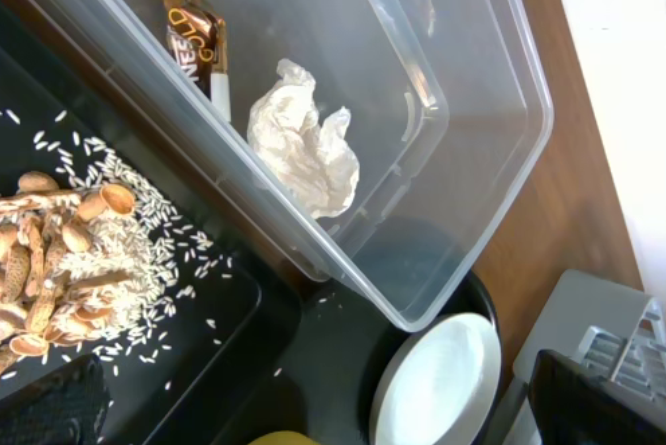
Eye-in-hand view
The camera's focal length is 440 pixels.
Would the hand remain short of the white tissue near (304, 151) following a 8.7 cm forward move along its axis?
yes
